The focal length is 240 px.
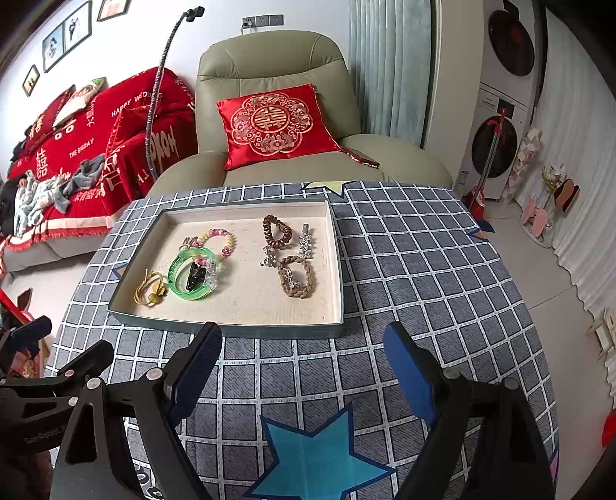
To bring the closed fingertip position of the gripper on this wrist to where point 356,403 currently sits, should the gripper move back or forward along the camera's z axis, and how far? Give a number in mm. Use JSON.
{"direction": "forward", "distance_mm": 64}

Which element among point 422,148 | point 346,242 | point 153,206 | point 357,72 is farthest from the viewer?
point 357,72

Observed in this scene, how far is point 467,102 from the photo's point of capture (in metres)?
0.67

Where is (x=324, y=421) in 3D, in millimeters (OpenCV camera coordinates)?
(21, 148, 184)

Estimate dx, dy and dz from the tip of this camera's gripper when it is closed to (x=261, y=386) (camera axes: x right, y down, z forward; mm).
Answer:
(-40, 85, 79)

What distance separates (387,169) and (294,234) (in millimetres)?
485

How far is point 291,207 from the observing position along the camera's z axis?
1.202ft

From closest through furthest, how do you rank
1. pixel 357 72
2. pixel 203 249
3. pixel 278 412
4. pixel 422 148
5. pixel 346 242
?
pixel 278 412 < pixel 203 249 < pixel 346 242 < pixel 422 148 < pixel 357 72

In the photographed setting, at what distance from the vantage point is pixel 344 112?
36.75 inches

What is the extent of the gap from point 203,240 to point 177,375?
1.003 feet

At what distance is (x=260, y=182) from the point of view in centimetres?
66.9

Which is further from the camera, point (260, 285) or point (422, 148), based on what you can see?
point (422, 148)

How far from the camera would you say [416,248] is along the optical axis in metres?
0.33

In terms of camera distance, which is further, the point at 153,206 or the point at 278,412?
the point at 153,206

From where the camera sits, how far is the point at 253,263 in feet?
1.02

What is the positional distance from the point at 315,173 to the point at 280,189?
261mm

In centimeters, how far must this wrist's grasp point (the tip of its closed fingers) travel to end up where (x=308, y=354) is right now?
11.7

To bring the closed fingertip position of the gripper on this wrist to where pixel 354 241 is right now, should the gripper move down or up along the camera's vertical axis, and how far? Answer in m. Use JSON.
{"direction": "up", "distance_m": 0.067}

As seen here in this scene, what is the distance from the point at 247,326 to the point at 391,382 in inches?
6.08

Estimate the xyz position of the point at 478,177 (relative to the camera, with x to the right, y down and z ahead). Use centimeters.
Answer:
(124.9, -60.1, 125.1)

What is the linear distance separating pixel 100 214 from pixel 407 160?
1.25 m

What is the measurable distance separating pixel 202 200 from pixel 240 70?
0.85 m

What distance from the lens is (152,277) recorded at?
0.30 meters

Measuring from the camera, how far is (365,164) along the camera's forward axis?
683 mm

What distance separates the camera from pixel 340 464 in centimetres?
15.3

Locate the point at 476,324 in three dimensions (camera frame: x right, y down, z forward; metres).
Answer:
(0.222, 0.079, 0.235)

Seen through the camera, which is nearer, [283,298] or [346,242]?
[283,298]
